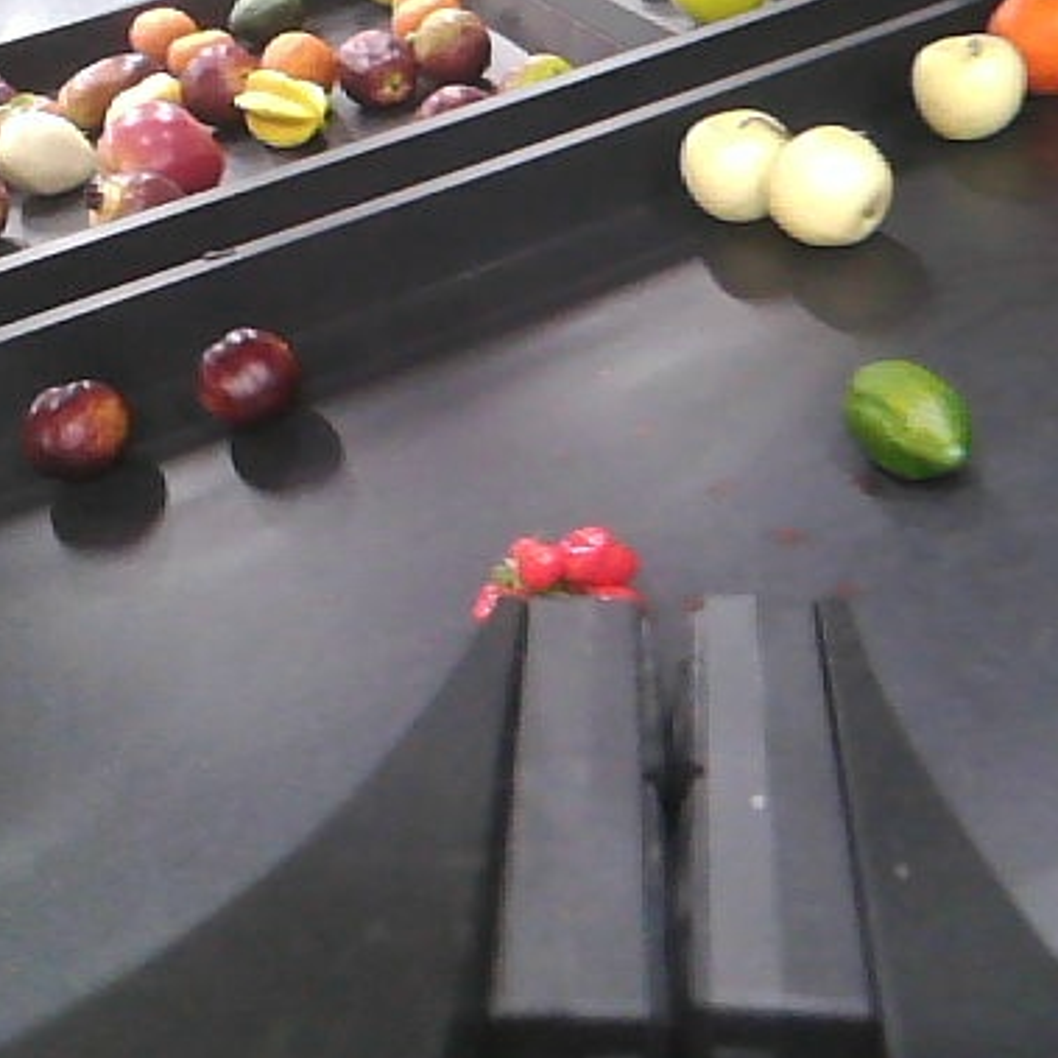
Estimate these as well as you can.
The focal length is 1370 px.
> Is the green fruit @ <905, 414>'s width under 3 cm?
No
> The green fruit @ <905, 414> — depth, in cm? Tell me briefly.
I'd estimate 69.6 cm.
